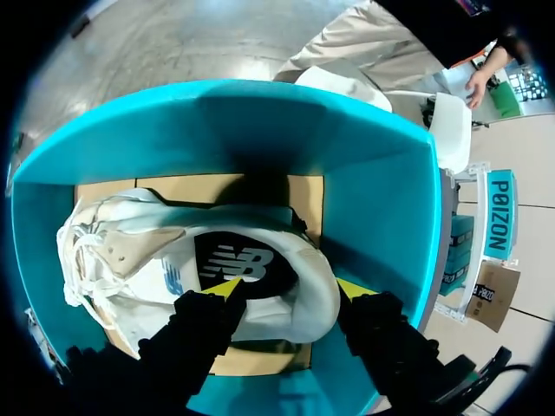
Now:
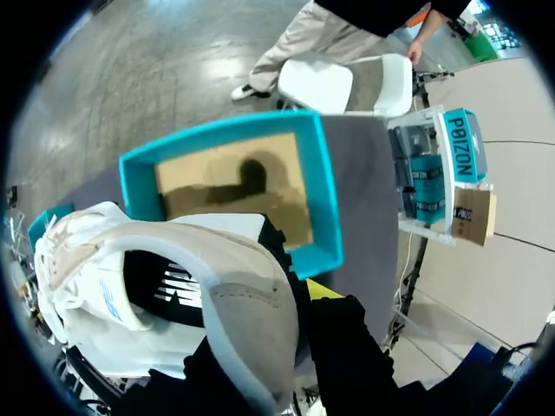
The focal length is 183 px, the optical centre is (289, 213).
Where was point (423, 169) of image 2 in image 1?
[450, 234]
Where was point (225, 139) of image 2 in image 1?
[150, 165]
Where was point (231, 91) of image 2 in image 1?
hidden
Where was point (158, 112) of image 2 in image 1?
hidden
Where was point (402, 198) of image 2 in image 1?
hidden
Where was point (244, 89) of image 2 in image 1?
hidden
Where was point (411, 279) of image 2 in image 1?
hidden
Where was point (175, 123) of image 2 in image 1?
hidden
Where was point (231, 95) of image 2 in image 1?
hidden
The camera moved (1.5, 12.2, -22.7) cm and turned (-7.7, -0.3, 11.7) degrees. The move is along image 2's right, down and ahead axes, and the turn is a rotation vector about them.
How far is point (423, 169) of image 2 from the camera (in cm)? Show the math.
In image 1: (450, 234)
Lens distortion: too large to triangulate
Depth ≈ 92.5 cm
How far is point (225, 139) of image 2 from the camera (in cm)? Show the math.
In image 1: (150, 165)
Lens distortion: too large to triangulate
Depth ≈ 33.4 cm
